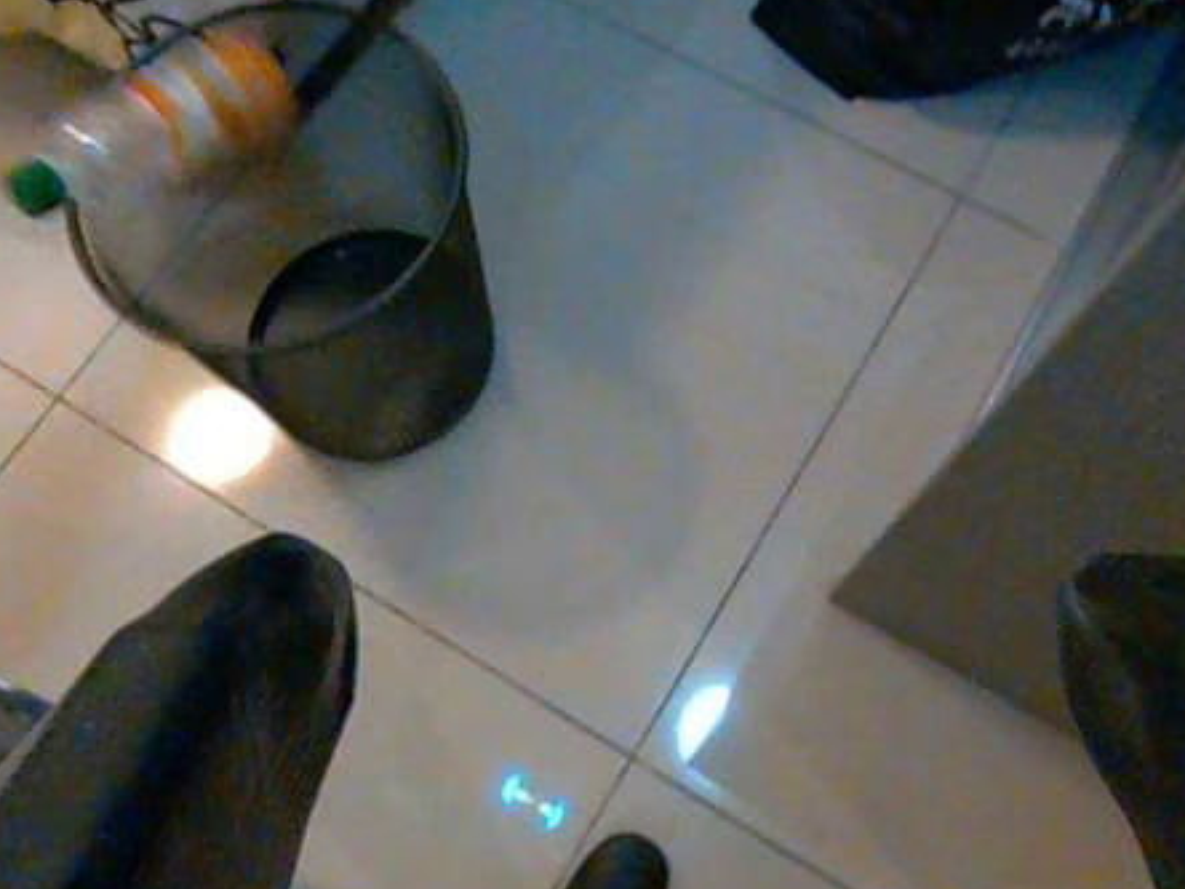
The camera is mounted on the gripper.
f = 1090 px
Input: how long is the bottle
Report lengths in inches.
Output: 7 inches
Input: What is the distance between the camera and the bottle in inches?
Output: 26 inches
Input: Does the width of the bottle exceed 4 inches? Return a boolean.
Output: False
